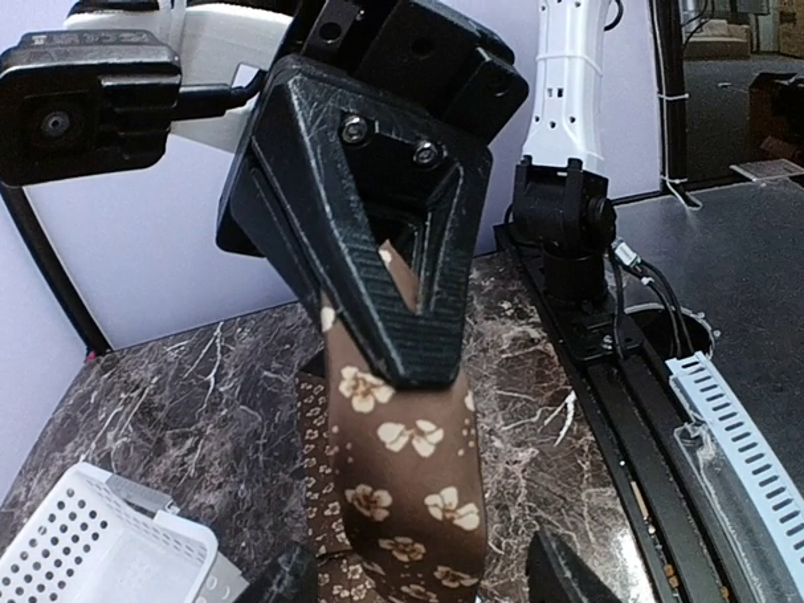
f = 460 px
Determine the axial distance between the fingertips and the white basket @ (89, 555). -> The white basket is 12.3cm ahead.
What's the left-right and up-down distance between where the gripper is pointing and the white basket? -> I'd say 29.4cm left and 22.8cm down.
